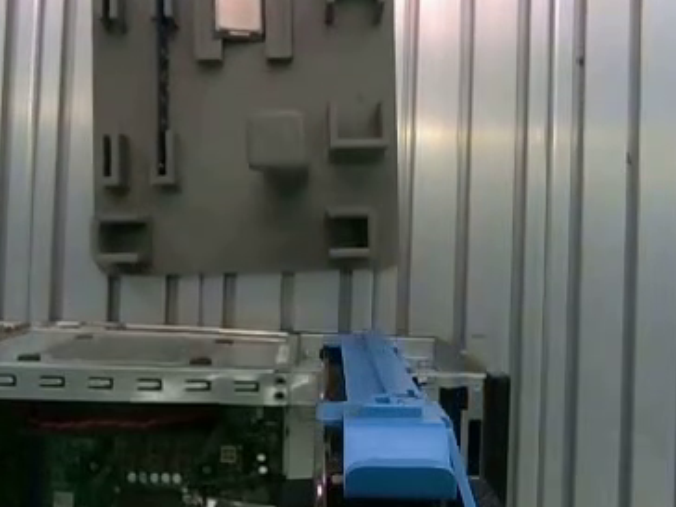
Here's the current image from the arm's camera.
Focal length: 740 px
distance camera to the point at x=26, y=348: 38 centimetres
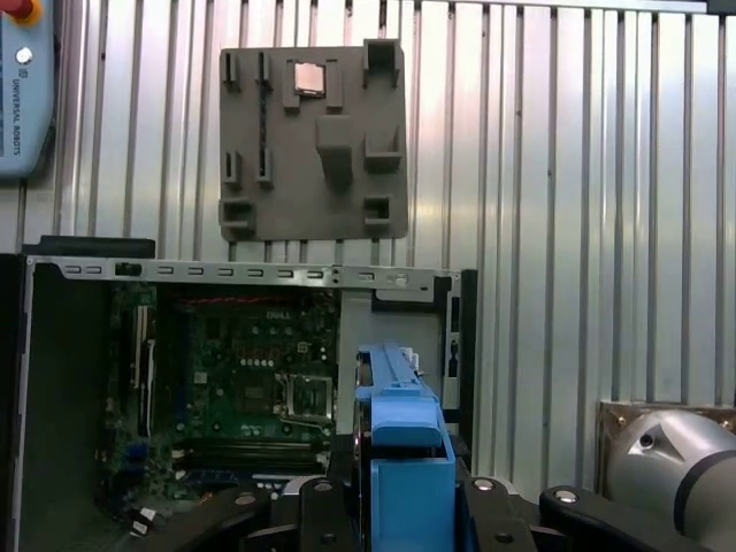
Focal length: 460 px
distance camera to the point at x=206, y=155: 51 centimetres
